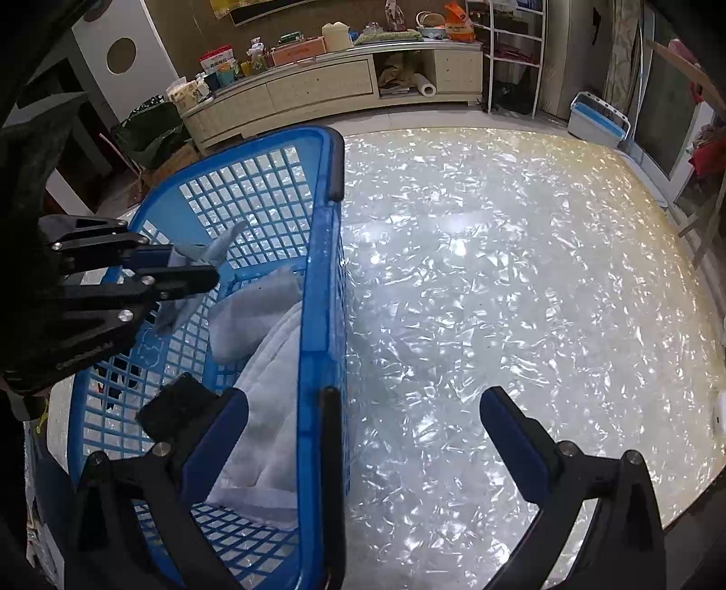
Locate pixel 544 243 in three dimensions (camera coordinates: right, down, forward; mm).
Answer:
(186, -67, 240)

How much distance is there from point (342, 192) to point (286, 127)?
1.622 metres

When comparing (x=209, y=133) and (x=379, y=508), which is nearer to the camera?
(x=379, y=508)

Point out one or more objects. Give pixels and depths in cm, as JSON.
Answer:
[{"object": "low cabinet", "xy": [327, 86], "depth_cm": 110.8}, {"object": "pearly white round table", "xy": [498, 295], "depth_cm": 22.3}, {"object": "grey-white folded cloth", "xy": [254, 309], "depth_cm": 22.0}, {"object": "black cloth", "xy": [182, 409], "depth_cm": 17.3}, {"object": "basket", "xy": [325, 272], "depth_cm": 9.7}]

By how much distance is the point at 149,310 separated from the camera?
10.6cm

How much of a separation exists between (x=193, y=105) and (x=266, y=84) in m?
0.445

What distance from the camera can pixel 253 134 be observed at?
1.321 m

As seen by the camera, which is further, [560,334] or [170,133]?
[170,133]

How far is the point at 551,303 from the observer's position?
0.210 meters

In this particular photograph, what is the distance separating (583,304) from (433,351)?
6.17 inches

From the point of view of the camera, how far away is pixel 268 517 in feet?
0.376

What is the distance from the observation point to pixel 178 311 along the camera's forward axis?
5.63 inches

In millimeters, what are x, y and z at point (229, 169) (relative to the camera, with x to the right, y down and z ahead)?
(-104, -107, 177)

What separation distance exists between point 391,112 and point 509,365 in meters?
1.531

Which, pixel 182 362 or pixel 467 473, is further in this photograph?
pixel 182 362

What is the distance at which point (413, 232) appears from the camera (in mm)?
271

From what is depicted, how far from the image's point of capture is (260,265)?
0.879ft

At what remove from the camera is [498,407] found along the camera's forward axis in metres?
0.089
